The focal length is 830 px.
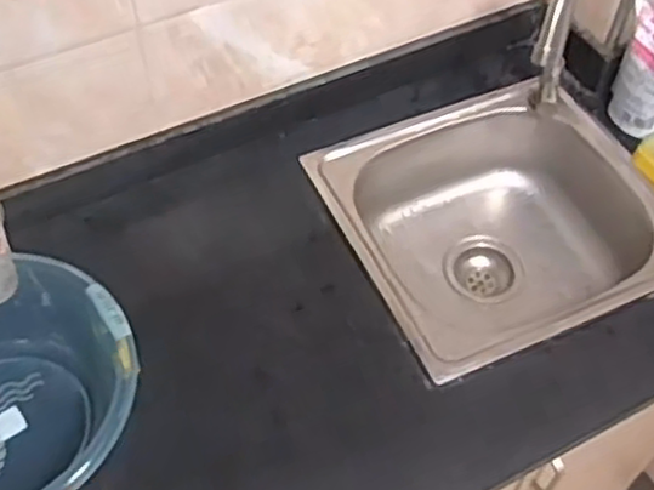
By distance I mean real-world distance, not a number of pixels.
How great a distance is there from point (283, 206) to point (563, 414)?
16.38 inches

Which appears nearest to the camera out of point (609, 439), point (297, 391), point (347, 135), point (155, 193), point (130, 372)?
point (130, 372)

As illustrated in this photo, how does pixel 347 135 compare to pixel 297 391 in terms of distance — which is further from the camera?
pixel 347 135

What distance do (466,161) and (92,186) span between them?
0.55 meters

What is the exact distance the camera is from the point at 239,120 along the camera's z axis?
107.8 cm

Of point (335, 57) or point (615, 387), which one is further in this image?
point (335, 57)

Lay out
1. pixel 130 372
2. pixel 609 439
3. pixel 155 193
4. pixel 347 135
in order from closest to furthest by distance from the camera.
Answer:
pixel 130 372 → pixel 155 193 → pixel 347 135 → pixel 609 439

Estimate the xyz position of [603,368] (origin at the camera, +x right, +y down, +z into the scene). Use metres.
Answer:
(0.302, 0.134, 0.908)

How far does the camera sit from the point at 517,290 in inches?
47.08

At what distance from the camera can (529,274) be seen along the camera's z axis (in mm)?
1206

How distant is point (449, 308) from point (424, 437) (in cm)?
33.3

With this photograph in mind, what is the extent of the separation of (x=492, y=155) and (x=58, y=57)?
0.63 m

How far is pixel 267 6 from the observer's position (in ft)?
3.23

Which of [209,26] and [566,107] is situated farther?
[566,107]

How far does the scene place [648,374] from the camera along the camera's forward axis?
903mm

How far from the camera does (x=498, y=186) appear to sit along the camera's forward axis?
1245 mm

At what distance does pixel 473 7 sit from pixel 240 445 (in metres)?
0.68

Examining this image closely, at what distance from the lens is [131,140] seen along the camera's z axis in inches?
40.68

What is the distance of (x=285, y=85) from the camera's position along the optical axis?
1.09 m

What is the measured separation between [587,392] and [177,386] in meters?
0.43

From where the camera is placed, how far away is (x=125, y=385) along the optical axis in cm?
81.3

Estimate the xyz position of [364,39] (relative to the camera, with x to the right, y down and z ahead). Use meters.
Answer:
(0.050, -0.271, 1.095)

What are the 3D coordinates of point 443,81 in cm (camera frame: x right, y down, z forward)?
(16.9, -23.6, 120.5)
